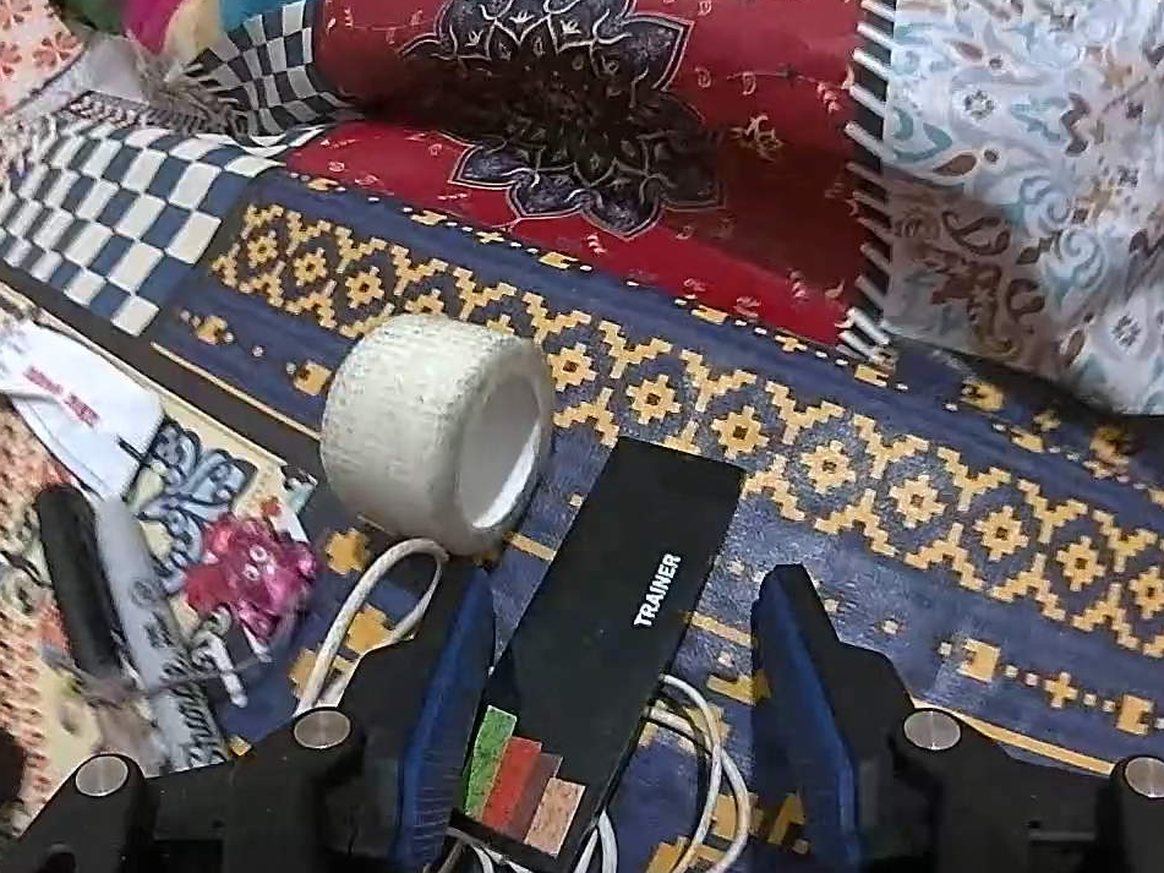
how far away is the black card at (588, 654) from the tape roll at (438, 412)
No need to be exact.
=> That's roughly 0.05 meters.
